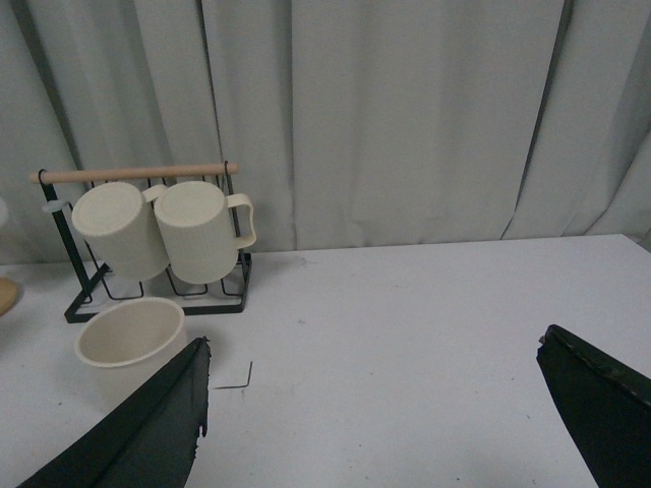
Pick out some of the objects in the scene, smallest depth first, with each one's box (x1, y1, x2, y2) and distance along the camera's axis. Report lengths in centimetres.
white mug: [74, 298, 188, 412], 41.5 cm
white mug: [72, 182, 169, 281], 42.4 cm
white mug: [155, 181, 256, 284], 44.3 cm
black metal mug rack: [29, 162, 252, 323], 49.5 cm

